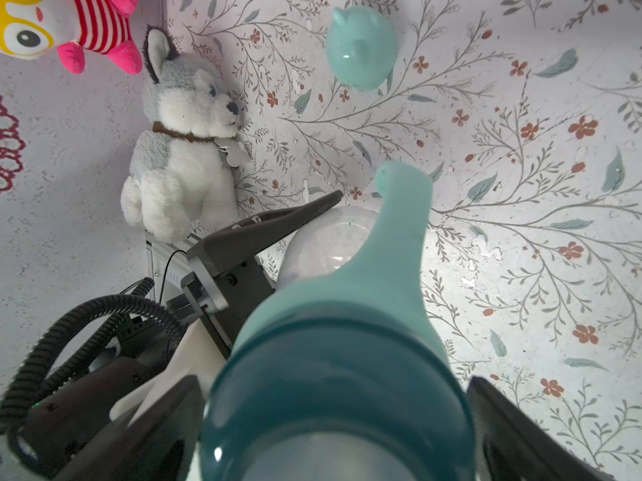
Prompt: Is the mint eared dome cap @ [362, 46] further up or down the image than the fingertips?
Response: up

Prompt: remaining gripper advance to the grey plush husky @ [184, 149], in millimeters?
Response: roughly 312 mm

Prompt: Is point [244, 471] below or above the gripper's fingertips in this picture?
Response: below

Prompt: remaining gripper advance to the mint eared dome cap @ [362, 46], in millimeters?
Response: roughly 241 mm

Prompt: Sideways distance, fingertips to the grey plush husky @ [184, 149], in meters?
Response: left by 0.20 m

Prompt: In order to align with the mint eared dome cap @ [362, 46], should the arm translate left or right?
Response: right

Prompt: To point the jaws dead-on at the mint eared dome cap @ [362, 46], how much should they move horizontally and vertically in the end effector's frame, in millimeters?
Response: right by 23 mm, up by 111 mm

